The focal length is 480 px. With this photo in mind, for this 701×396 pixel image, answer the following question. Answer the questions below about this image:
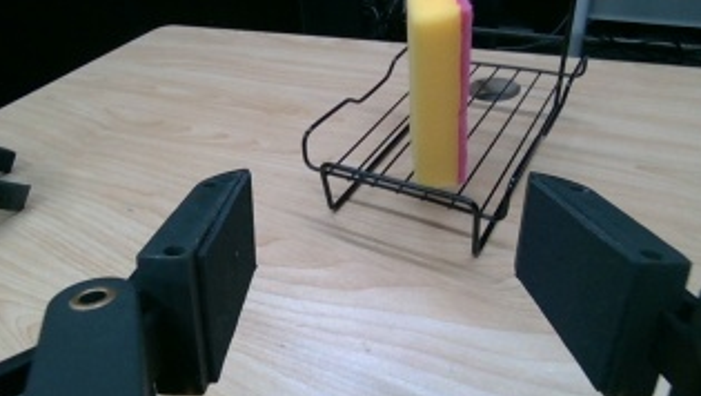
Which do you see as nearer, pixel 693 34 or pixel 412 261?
pixel 412 261

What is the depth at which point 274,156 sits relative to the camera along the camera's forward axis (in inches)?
16.45

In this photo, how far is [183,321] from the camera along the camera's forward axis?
0.07 m

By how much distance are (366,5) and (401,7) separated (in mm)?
157

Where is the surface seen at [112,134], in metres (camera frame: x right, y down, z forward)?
(-0.247, -0.066, 0.495)

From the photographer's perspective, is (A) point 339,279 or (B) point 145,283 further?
(A) point 339,279

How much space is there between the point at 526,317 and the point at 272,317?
0.14m

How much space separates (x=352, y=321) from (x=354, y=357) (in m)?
0.02

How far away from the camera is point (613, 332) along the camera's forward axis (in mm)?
75

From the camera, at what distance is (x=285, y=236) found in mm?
336

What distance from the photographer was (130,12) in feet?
4.17

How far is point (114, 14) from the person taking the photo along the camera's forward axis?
4.051ft

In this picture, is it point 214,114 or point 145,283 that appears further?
point 214,114

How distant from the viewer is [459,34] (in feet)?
0.78

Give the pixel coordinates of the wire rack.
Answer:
(515, 159)

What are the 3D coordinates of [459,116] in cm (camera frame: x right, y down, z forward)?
(6.0, -4.5, 26.7)

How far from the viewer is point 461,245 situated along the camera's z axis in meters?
0.31
